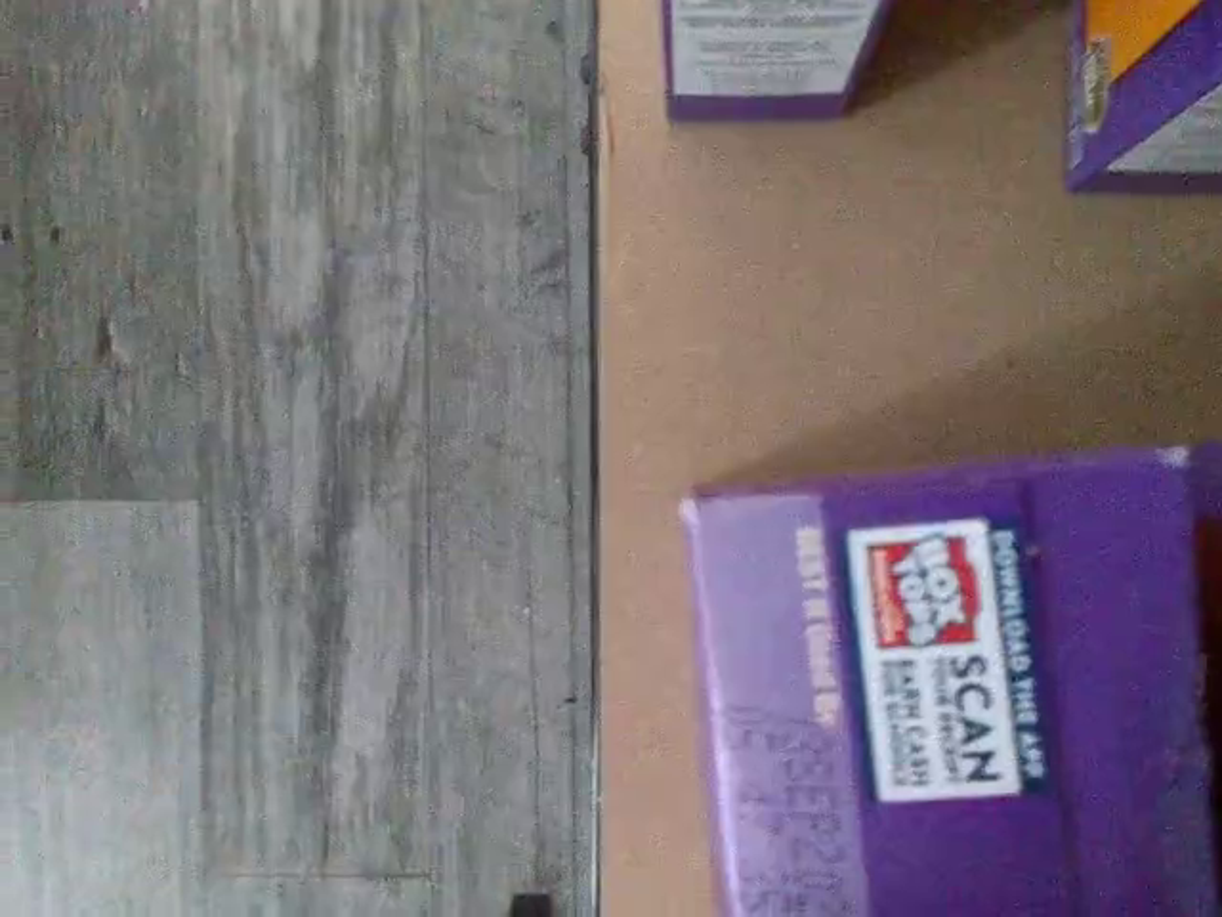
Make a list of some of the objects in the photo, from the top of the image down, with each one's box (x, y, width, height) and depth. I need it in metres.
- purple cardboard box: [663, 0, 229, 120], 0.262 m
- purple cardboard box: [1067, 0, 155, 191], 0.247 m

